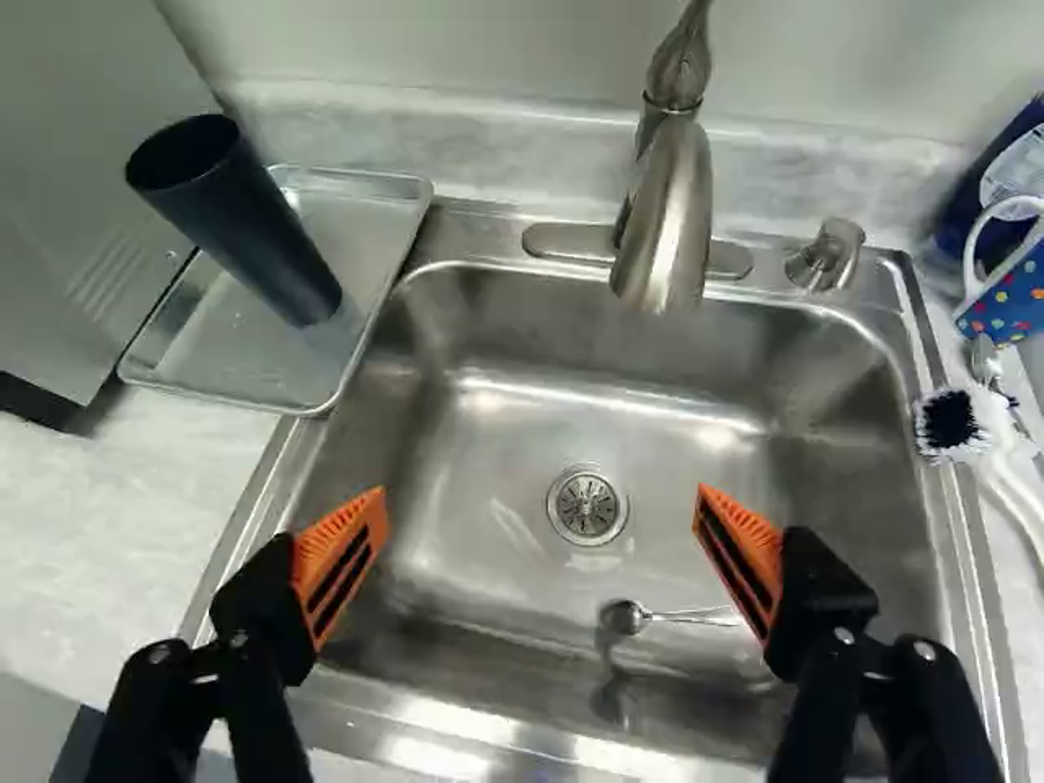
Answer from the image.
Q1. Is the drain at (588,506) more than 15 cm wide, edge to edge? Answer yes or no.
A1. No.

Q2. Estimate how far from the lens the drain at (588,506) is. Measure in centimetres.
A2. About 54.7 cm.

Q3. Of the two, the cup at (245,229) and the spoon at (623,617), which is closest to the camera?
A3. The cup.

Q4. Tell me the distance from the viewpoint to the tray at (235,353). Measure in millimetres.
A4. About 402 mm.

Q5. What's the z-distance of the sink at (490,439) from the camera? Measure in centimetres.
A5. About 58.2 cm.

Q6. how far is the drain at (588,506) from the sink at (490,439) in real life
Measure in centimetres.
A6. About 17.1 cm.

